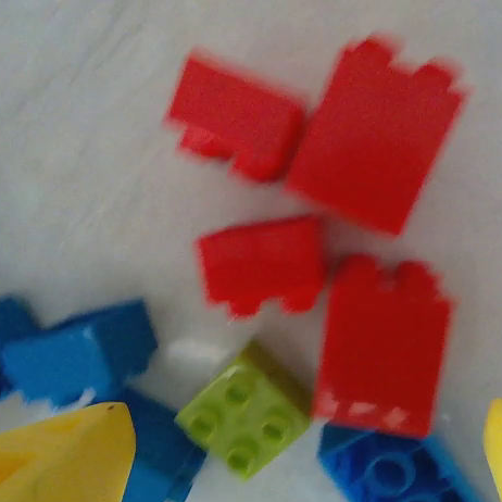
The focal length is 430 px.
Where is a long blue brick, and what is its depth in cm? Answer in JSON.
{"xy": [398, 484], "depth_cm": 12.7}
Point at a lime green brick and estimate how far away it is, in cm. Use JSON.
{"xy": [242, 418], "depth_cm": 13.1}
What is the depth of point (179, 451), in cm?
14.1
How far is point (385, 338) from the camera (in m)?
0.113
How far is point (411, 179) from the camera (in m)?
0.102
